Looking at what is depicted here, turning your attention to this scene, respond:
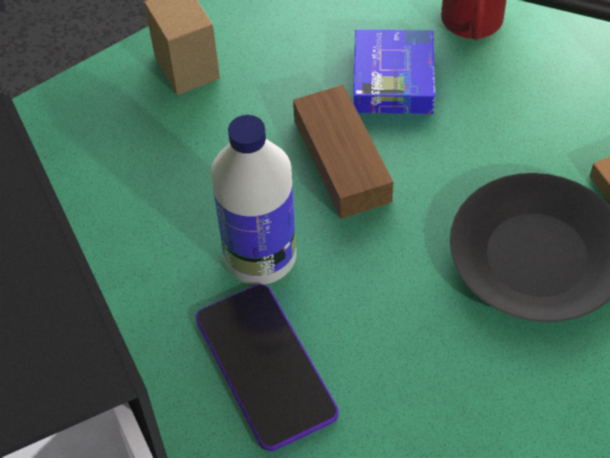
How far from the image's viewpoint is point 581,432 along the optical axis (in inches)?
39.23

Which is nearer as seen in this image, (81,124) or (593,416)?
(593,416)

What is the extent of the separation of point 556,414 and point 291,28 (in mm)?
507

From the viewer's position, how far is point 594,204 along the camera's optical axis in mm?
1106

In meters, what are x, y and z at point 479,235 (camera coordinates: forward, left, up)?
(1.101, -0.162, -0.006)

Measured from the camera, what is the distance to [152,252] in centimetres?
111.1

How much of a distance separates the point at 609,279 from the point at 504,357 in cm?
12.1

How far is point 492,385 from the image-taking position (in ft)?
3.359

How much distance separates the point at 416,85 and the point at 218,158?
27.4cm

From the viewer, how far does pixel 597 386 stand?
1.020 metres

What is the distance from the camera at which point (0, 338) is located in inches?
24.05

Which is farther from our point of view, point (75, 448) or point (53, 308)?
point (75, 448)

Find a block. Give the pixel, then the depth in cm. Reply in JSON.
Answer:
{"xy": [342, 152], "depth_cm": 113.0}

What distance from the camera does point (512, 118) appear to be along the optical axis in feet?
3.902

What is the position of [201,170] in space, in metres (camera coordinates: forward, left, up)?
(1.164, 0.101, 0.057)

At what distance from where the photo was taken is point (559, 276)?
1079mm

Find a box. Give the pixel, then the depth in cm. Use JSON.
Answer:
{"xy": [183, 42], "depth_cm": 116.5}

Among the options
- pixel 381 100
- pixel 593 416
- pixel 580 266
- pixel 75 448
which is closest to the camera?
pixel 75 448

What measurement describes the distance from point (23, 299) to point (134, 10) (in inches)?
76.19
